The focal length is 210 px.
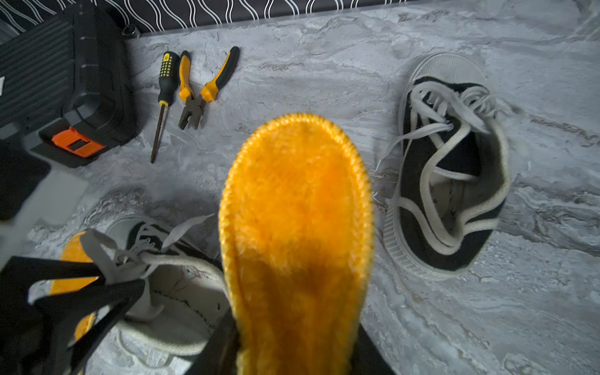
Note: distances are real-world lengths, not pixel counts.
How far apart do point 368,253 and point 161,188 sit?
12.92 inches

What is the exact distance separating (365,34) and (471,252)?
322mm

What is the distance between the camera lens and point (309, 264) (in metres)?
0.091

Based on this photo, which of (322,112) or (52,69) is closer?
(322,112)

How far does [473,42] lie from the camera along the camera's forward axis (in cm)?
29.8

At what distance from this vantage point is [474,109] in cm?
19.9

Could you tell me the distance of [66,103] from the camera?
0.961 feet

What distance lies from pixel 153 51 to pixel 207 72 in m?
0.150

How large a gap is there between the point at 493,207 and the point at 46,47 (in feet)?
2.119

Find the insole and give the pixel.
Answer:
[296, 227]

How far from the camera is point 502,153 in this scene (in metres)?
0.170

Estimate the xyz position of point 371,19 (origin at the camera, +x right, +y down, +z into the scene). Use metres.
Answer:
(0.133, -0.250, 0.344)

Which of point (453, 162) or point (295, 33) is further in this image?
point (295, 33)

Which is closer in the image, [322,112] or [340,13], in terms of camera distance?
[322,112]

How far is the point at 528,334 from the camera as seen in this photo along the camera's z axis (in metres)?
0.191

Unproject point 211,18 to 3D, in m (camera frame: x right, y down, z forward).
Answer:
(-0.162, -0.315, 0.432)

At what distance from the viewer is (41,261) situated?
5.45 inches

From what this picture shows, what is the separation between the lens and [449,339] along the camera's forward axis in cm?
20.0
